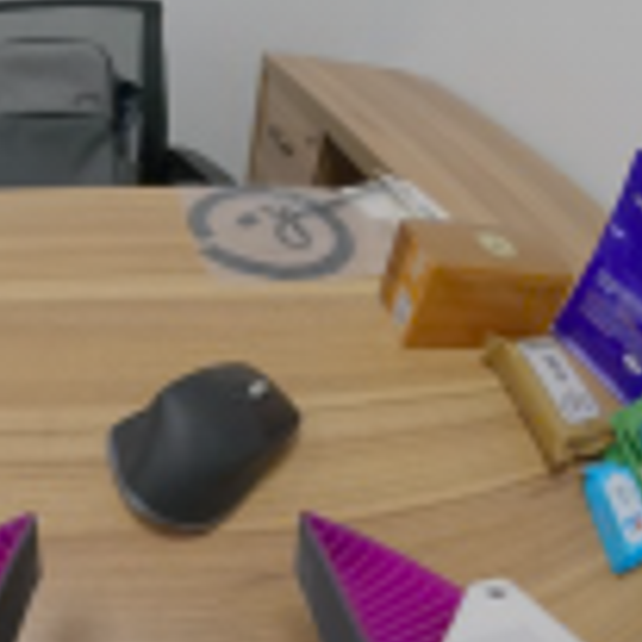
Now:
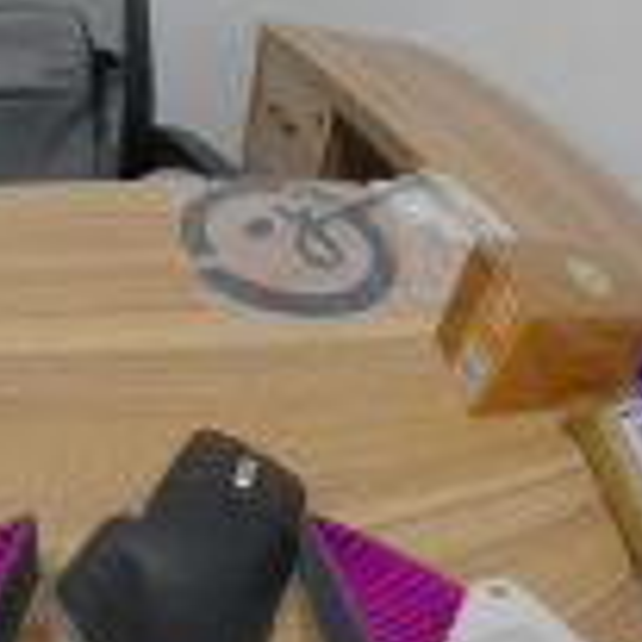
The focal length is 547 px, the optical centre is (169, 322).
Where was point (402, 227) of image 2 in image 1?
[361, 220]
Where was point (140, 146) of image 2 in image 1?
[155, 163]
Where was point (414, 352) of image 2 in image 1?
[361, 304]
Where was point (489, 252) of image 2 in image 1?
[411, 225]
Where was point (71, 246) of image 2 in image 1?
[107, 231]
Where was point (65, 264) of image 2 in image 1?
[103, 243]
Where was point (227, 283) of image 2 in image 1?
[222, 257]
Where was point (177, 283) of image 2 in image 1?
[185, 256]
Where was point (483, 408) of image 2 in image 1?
[411, 342]
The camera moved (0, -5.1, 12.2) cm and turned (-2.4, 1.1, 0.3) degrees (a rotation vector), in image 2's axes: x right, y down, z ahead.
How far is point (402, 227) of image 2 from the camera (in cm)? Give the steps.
Match in image 1: (361, 220)
Lens distortion: too large to triangulate
Depth by eye ≈ 41.1 cm
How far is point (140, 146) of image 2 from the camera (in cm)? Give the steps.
Match in image 1: (155, 163)
Lens distortion: small
Corrected for the turn = (155, 163) rotated by (2.4, -1.1, -0.3) degrees = (143, 138)
Disparity in y = 138 - 146 = -8 px, too small to triangulate
Depth by eye ≈ 87.0 cm
